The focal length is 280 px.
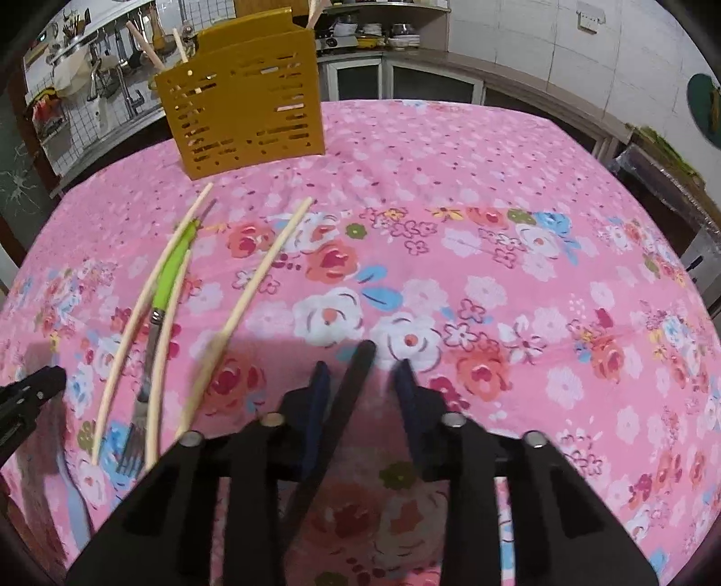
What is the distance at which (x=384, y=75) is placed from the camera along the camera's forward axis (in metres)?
1.03

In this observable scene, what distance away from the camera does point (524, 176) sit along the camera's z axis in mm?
227

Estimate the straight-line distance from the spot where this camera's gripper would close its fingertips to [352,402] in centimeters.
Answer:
1.7

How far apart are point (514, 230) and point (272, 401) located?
7.56 inches

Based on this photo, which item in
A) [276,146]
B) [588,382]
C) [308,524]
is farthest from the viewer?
[276,146]

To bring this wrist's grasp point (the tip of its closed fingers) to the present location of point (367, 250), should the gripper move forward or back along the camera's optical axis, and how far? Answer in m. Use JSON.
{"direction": "forward", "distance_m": 0.040}

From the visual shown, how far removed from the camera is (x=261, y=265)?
0.529 feet

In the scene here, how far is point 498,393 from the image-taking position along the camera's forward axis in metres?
0.12

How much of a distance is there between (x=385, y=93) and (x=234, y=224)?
1340mm

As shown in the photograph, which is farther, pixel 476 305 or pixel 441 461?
pixel 476 305

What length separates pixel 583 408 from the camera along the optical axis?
0.10 meters

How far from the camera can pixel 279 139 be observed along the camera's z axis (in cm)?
23.0

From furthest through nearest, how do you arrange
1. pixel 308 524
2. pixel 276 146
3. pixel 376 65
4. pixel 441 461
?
pixel 376 65
pixel 276 146
pixel 308 524
pixel 441 461

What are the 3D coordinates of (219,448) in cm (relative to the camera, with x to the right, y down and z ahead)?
(-4.1, 4.4, 6.4)

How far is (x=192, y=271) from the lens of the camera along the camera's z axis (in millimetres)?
164

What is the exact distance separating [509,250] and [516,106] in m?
0.95

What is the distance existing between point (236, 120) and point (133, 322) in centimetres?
19.7

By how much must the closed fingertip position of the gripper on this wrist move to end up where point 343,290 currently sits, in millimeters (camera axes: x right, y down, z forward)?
(-11, -39, 23)

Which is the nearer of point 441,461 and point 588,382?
point 441,461

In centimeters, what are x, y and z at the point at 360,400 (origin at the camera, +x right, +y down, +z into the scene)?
(0.0, 4.6, 11.8)

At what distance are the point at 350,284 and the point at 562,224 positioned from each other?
188mm

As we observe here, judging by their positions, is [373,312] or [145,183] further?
[145,183]

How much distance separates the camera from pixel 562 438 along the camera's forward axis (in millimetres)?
97

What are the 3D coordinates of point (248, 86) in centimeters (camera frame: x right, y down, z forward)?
(-9.9, -18.5, 17.8)

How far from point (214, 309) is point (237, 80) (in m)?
0.20

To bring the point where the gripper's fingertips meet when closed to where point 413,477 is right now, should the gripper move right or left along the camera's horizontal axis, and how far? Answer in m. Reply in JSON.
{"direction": "right", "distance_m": 0.021}

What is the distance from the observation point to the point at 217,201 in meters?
0.21
